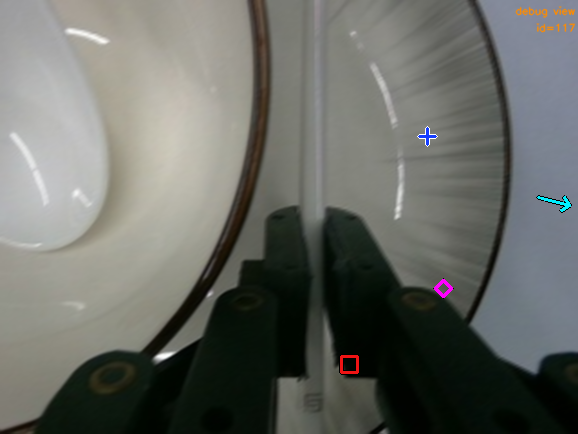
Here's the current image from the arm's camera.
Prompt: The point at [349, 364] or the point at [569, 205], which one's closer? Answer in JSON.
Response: {"answer": "point at [349, 364]"}

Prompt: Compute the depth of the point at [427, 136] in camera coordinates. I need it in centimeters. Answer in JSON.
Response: {"answer_cm": 11.4}

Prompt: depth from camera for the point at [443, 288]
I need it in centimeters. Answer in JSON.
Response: {"answer_cm": 11.3}

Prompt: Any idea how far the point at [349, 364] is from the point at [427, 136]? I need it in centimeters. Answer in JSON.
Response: {"answer_cm": 6.9}

